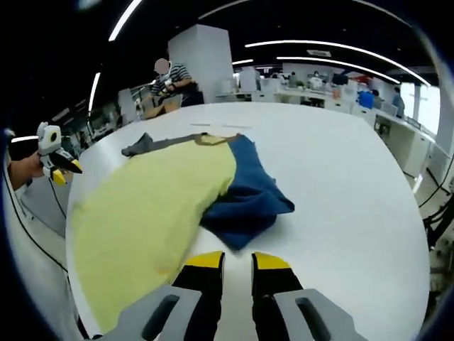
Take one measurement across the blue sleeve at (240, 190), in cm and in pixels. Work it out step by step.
Physical span ≈ 10.2 cm
Endpoints: (201, 220), (265, 172)
Span in pixels = √((265 - 201)² + (220 - 172)²) = 80 px
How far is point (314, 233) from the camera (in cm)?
13.2
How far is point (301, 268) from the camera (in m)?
0.10
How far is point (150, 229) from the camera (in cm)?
14.5
